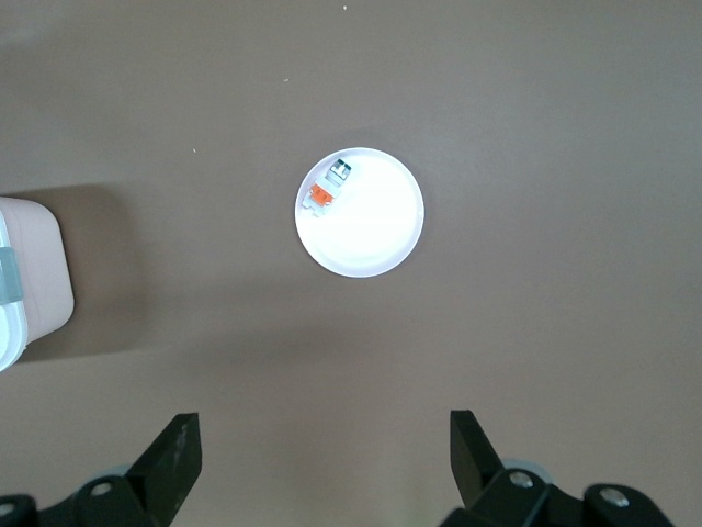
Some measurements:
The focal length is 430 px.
camera depth of the pink plate seen at (380, 236): 62.6 centimeters
the surface at (88, 125) range from camera: 61.7 centimeters
viewer distance to the surface at (601, 336): 64.2 centimeters
spatial distance the pink plate seen at (380, 236) to the surface at (457, 104): 21.8 centimeters
the surface at (680, 191) observed depth: 61.4 centimeters
